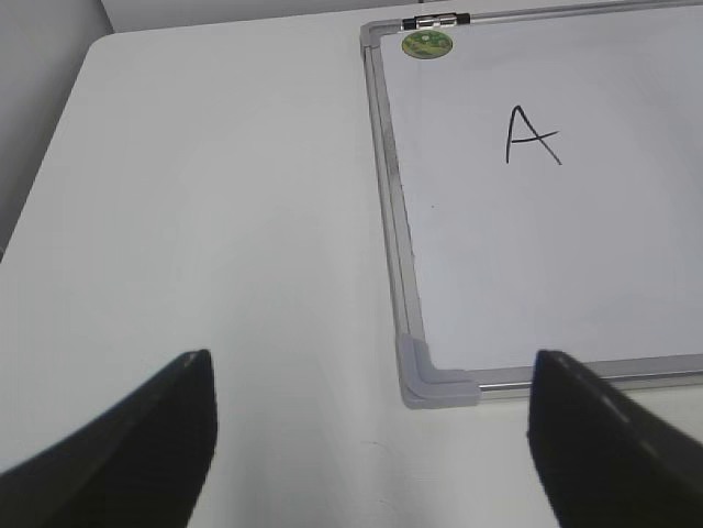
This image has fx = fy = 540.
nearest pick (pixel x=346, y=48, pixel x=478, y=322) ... pixel x=478, y=322
